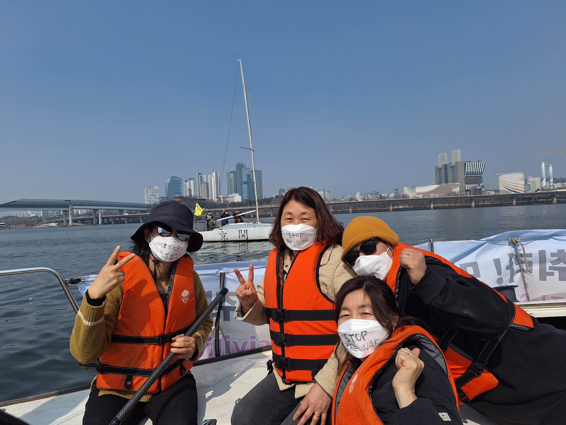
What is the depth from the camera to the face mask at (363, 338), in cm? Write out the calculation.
Edge pixels: (344, 346), (380, 323)
Real size across the view ≈ 11.9 cm
Size in the image = √((380 − 344)² + (346 − 323)²) = 43 px
Focal length ≈ 380 px
Distance from the camera = focal length × real size ÷ size in the image = 380 × 11.9 ÷ 43 = 105.2 cm
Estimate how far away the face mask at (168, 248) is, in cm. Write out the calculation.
Edge pixels: (149, 246), (187, 246)
Real size across the view ≈ 13.4 cm
Size in the image = 187 − 149 = 38 px
Distance from the camera = focal length × real size ÷ size in the image = 380 × 13.4 ÷ 38 = 134.0 cm
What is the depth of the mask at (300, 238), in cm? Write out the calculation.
Edge pixels: (281, 235), (316, 235)
Real size across the view ≈ 12.0 cm
Size in the image = 316 − 281 = 35 px
Distance from the camera = focal length × real size ÷ size in the image = 380 × 12.0 ÷ 35 = 130.3 cm
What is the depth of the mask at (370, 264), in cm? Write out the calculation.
Edge pixels: (353, 266), (391, 266)
Real size across the view ≈ 13.5 cm
Size in the image = 391 − 353 = 38 px
Distance from the camera = focal length × real size ÷ size in the image = 380 × 13.5 ÷ 38 = 135.0 cm
